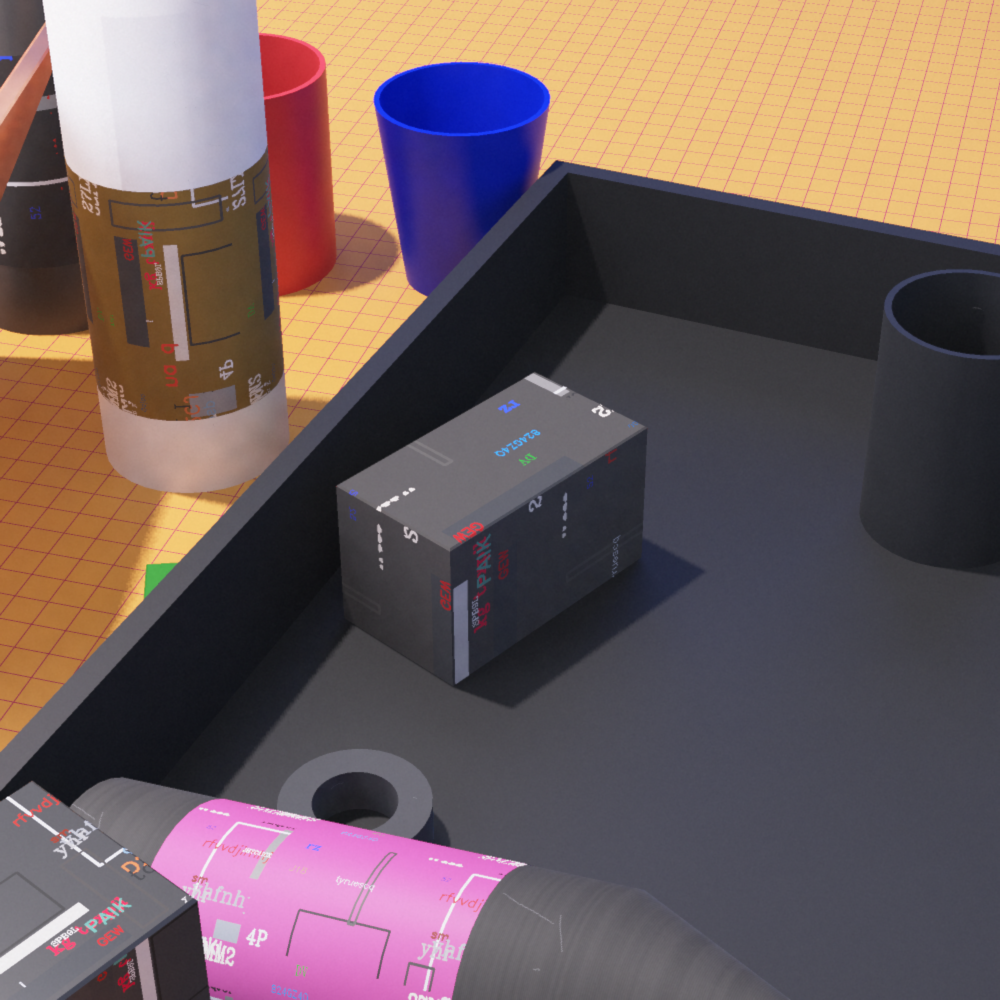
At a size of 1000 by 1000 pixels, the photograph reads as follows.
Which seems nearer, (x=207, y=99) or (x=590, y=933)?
(x=590, y=933)

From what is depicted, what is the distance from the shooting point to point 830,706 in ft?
2.68

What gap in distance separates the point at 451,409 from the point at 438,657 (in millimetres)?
183

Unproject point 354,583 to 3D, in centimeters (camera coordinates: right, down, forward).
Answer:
(-6.1, 3.5, 84.6)

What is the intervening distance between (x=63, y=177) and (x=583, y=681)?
0.39 m

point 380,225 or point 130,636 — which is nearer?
point 130,636

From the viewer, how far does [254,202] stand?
34.84 inches

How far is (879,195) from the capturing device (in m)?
1.19

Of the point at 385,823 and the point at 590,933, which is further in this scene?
the point at 385,823

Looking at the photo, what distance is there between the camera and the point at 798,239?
3.325 feet

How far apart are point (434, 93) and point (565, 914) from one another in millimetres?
614

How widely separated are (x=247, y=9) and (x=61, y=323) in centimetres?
27.4

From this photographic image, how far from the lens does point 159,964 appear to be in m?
0.46

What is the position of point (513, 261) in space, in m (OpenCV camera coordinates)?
(0.007, -0.118, 1.005)

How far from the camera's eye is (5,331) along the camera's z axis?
41.95 inches

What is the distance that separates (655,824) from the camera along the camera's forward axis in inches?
30.07

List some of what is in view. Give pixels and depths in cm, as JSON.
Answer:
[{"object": "mug", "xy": [937, 422], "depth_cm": 85.2}, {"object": "box", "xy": [491, 525], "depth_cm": 80.2}]

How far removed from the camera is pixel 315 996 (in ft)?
1.96
